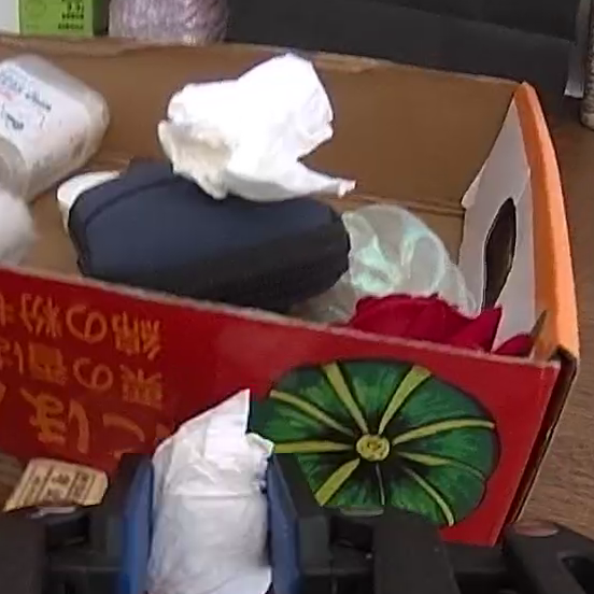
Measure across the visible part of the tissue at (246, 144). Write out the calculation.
Real size ≈ 5.0 cm
Edges: (172, 166), (332, 119)
Size in pixels = √((332 − 172)² + (166 − 119)²) = 167 px
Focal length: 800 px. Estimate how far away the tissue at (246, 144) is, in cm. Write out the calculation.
Distance from the camera = focal length × real size ÷ size in pixels = 800 × 5.0 ÷ 167 = 24.0 cm
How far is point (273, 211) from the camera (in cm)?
21.5
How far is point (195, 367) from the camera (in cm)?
18.0
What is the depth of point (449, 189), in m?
0.377
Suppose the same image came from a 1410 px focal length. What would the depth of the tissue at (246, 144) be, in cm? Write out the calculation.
Distance from the camera = focal length × real size ÷ size in pixels = 1410 × 5.0 ÷ 167 = 42.2 cm
